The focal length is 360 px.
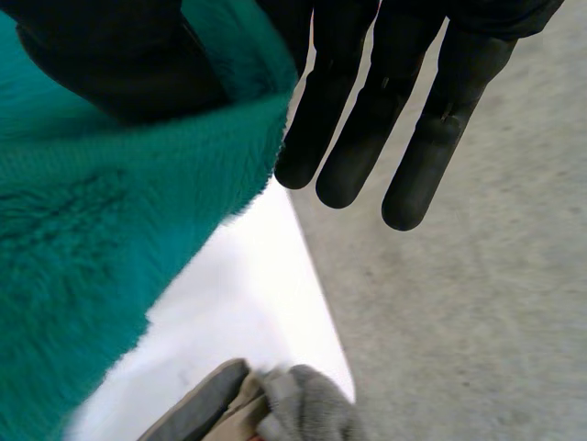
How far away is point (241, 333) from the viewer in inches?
19.78

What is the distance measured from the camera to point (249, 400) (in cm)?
40.2

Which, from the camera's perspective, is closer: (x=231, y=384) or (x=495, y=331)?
(x=231, y=384)

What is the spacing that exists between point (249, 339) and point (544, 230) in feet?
1.555

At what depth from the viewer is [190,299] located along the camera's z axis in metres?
0.445

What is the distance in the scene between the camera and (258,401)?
0.391 metres

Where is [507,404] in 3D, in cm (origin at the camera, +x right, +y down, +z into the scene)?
(36.9, 31.7, 60.7)

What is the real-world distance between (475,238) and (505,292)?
0.099 metres

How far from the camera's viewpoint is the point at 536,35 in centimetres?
52.0

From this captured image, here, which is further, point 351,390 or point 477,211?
point 351,390

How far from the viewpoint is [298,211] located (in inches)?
29.79

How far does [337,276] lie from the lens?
0.734 m

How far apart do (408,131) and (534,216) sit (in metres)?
0.238

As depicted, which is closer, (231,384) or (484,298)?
(231,384)

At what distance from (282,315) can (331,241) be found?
0.646 ft

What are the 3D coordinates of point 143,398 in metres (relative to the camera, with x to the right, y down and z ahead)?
(-0.146, 0.179, 0.356)

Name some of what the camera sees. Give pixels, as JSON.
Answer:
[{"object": "towel", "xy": [93, 257]}]

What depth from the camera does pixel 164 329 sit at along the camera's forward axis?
40.2 cm
